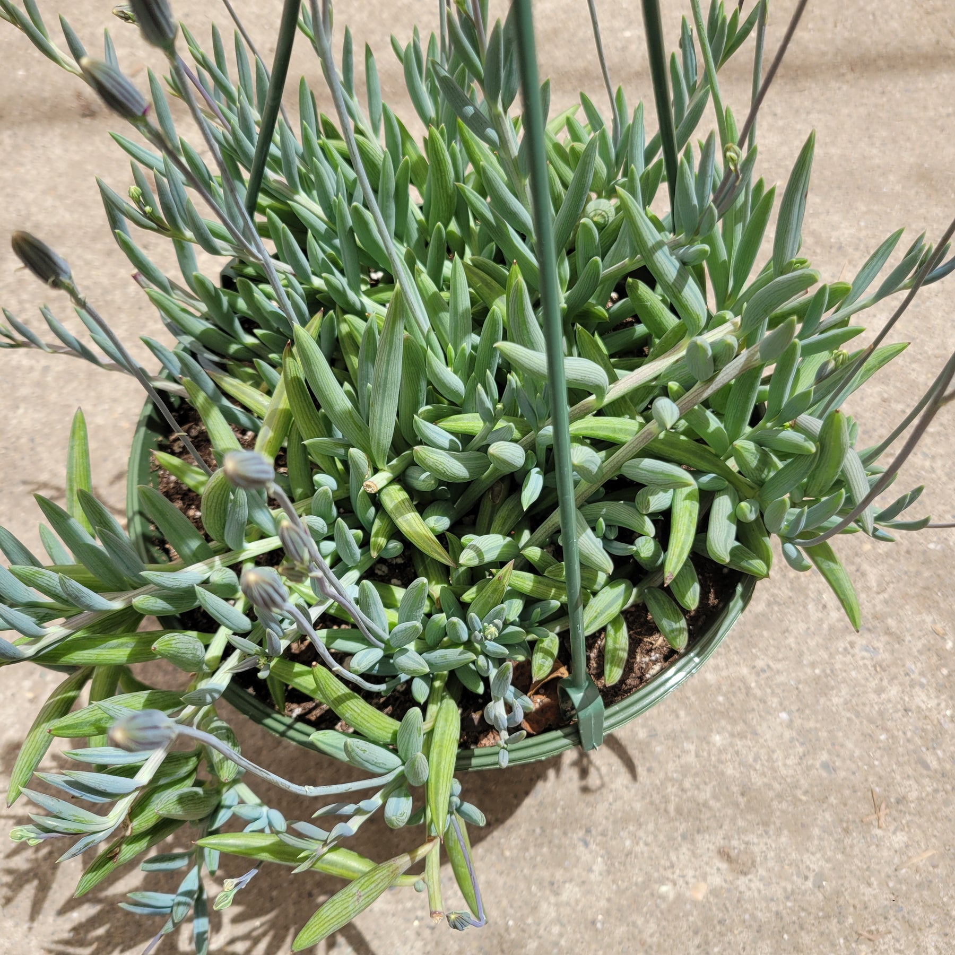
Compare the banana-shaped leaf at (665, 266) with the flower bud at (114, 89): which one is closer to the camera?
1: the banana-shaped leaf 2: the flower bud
2
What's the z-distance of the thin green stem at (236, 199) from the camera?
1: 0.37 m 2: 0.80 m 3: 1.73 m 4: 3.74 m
1
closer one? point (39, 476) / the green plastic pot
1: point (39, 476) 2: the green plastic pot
2
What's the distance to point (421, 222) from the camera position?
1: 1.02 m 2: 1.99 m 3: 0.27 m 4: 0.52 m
4
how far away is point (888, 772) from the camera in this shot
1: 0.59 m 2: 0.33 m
1
